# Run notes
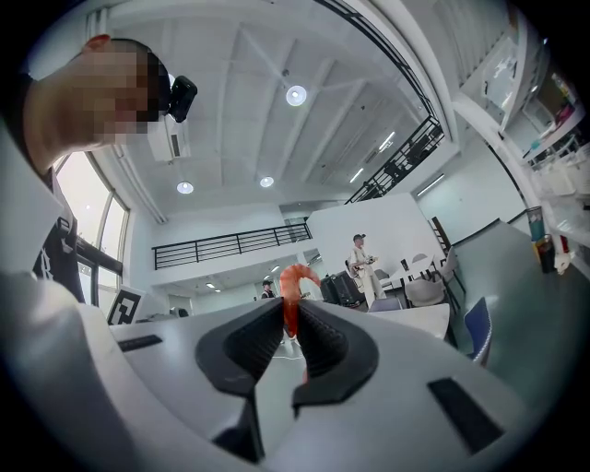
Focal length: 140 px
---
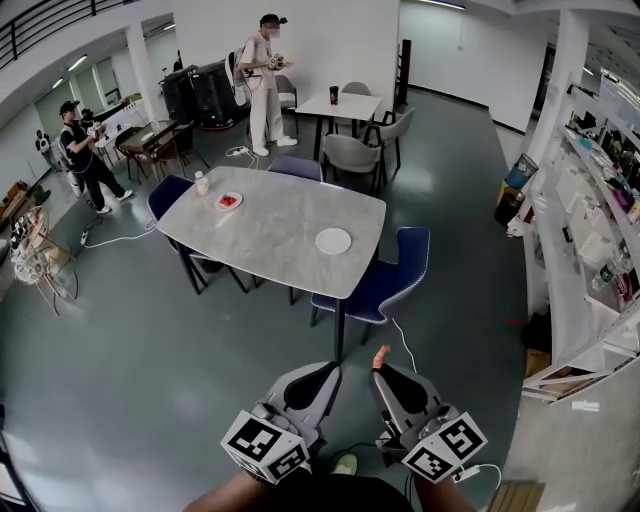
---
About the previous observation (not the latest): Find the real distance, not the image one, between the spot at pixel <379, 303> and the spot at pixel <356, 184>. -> 30.5 ft.
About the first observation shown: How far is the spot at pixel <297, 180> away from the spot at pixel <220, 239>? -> 16.5 ft.
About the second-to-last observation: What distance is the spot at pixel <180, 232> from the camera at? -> 14.8 ft.
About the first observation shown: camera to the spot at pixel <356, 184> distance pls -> 28.6 ft.
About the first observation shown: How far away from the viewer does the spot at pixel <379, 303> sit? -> 3.6 ft.
